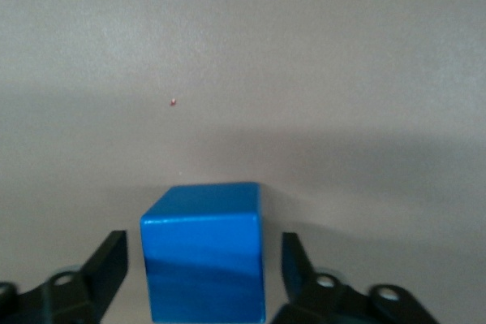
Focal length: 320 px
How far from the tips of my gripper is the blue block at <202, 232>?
Approximately 4.3 centimeters.
